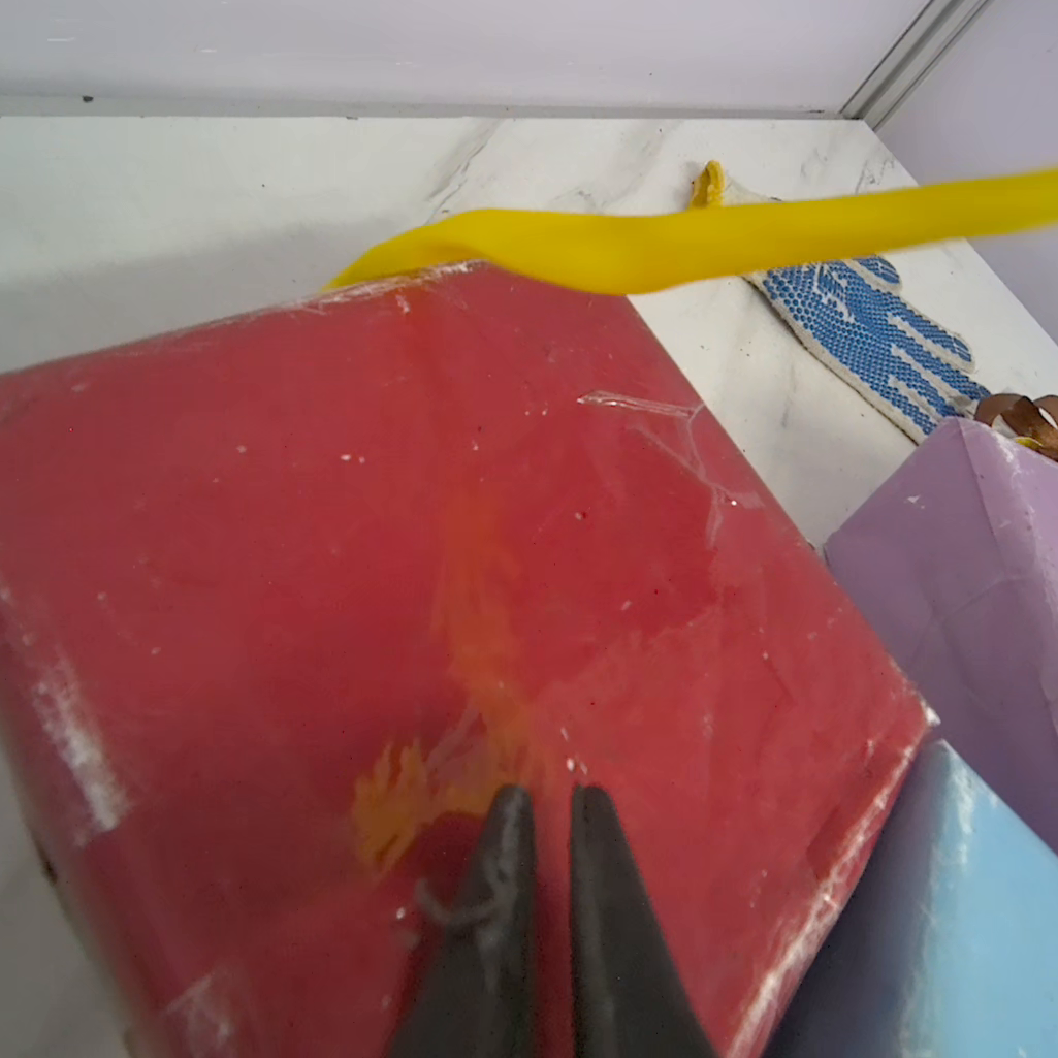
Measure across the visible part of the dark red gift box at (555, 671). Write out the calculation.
Physical size ≈ 14.1 cm
Opposite edges: (21, 804), (848, 599)
Apparent size = √((848 − 21)² + (804 − 599)²) = 852 px
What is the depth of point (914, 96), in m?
0.629
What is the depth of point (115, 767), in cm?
8.0
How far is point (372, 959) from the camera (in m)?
0.082
